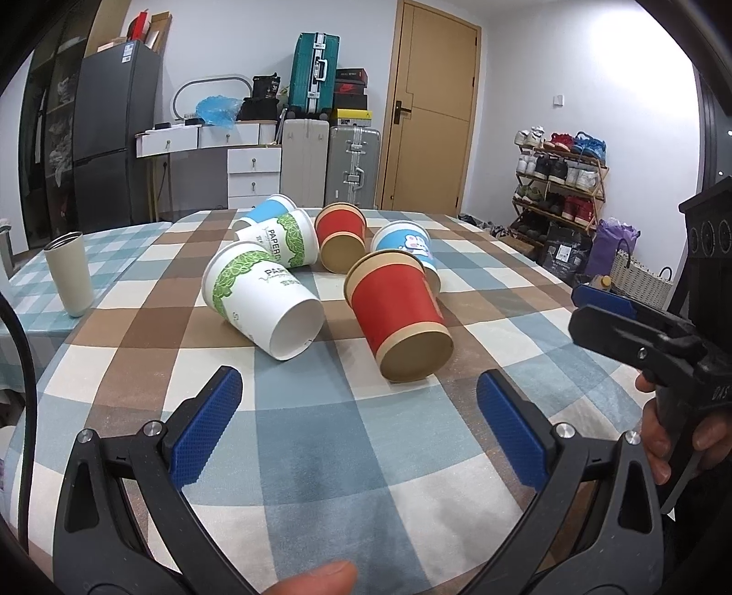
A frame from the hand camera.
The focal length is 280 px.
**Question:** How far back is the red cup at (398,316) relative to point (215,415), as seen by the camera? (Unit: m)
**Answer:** 0.104

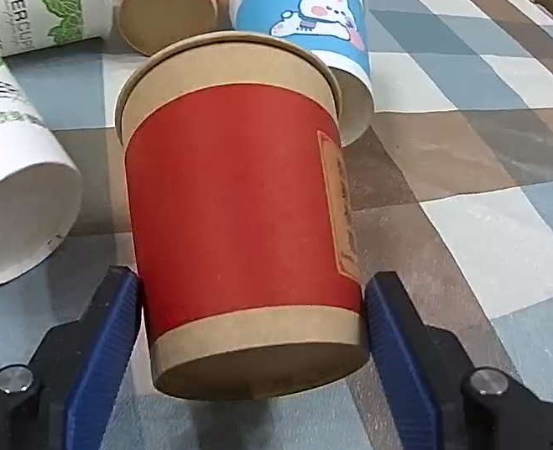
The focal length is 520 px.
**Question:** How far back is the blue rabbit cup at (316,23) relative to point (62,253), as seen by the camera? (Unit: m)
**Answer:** 0.036

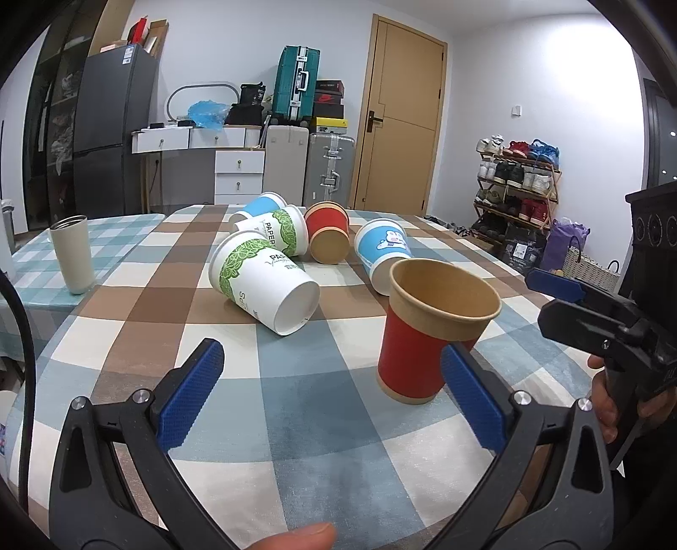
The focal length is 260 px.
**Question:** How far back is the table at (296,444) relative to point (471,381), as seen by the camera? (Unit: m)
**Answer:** 0.049

